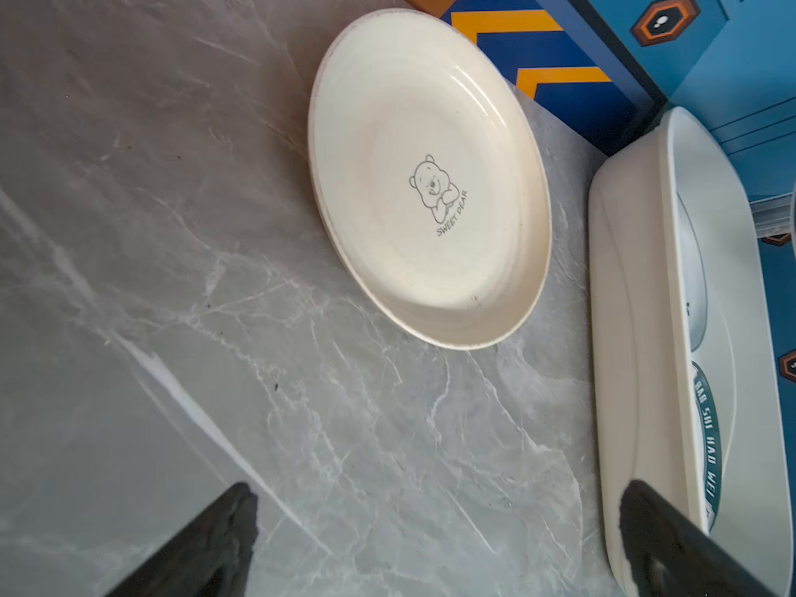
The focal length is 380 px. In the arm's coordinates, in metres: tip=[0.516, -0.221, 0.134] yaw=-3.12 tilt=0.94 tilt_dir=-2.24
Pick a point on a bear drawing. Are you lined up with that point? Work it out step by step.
Bear drawing: pixel (440, 192)
Spot straight below the gripper: (276, 444)
Gap right in the picture ~ 0.095 m
Gap up in the picture ~ 0.144 m
Picture right, in the arm's axes = (cos(yaw), sin(yaw)) = (cos(-3.12), sin(-3.12)) = (-1.000, -0.022)
Picture up, in the arm's axes = (-sin(yaw), cos(yaw)) = (0.022, -1.000)
Move = gap right * picture right + gap up * picture up = 0.095 * (-1.000, -0.022) + 0.144 * (0.022, -1.000) = (-0.092, -0.146) m
Target = tip + move = (0.516, -0.221) + (-0.092, -0.146) = (0.424, -0.367) m
Distance to move = sqrt((-0.092)**2 + (-0.146)**2) = 0.173 m
Lined up (within 0.02 m)? 0.173 >= 0.02, so no
